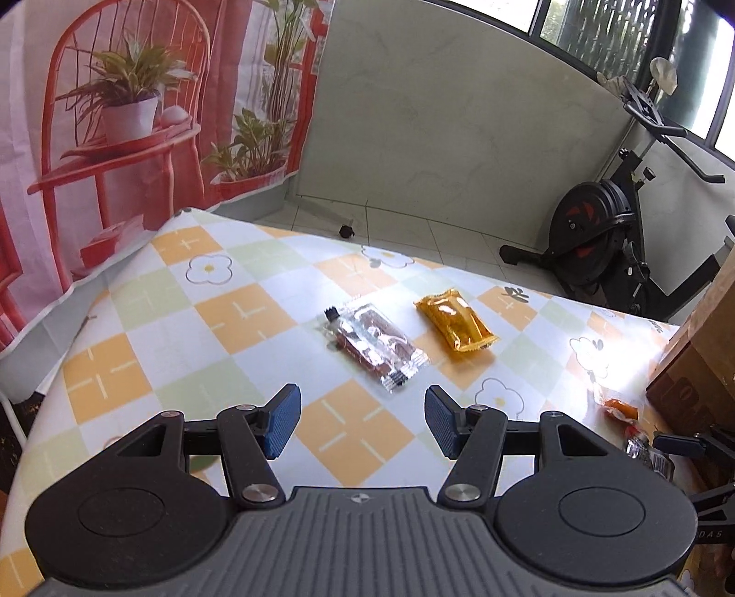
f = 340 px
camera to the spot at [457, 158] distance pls 134.4 centimeters.
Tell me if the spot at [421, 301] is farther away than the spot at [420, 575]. Yes.
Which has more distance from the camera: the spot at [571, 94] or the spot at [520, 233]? The spot at [520, 233].
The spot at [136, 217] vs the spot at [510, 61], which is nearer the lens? The spot at [136, 217].
